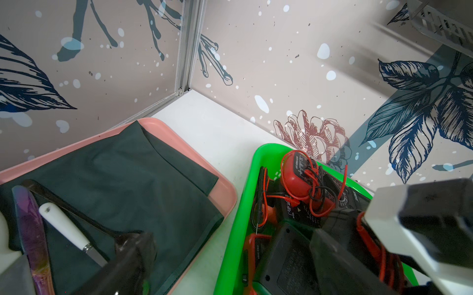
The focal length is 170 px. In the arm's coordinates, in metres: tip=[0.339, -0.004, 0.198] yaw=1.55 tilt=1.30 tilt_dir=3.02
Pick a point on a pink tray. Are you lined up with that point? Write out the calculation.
Pink tray: at (222, 196)
Spot straight below the gripper: (184, 289)
Offset right in the picture ≈ 0.044 m
Offset up in the picture ≈ 0.134 m
Picture right, in the arm's axes = (cos(yaw), sin(yaw)) = (cos(1.55), sin(1.55)) = (0.021, 1.000)
Picture up, in the arm's axes = (-sin(yaw), cos(yaw)) = (-1.000, 0.021)
Move = offset right × picture right + offset up × picture up = 0.044 × (0.021, 1.000) + 0.134 × (-1.000, 0.021) = (-0.133, 0.047) m
New position = tip + move = (0.339, -0.004) + (-0.133, 0.047) = (0.206, 0.043) m
Length of the move = √((-0.133)² + 0.047²) = 0.141 m
Lined up (within 0.02 m)? 0.141 ≥ 0.02, so no
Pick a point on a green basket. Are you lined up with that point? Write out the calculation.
Green basket: at (270, 153)
Spot straight below the gripper: (184, 289)
Offset right in the picture ≈ 0.109 m
Offset up in the picture ≈ 0.183 m
Picture right, in the arm's axes = (cos(yaw), sin(yaw)) = (cos(1.55), sin(1.55)) = (0.021, 1.000)
Picture up, in the arm's axes = (-sin(yaw), cos(yaw)) = (-1.000, 0.021)
Move = offset right × picture right + offset up × picture up = 0.109 × (0.021, 1.000) + 0.183 × (-1.000, 0.021) = (-0.181, 0.113) m
New position = tip + move = (0.339, -0.004) + (-0.181, 0.113) = (0.158, 0.109) m
Length of the move = √((-0.181)² + 0.113²) = 0.213 m
Lined up (within 0.02 m)? 0.213 ≥ 0.02, so no
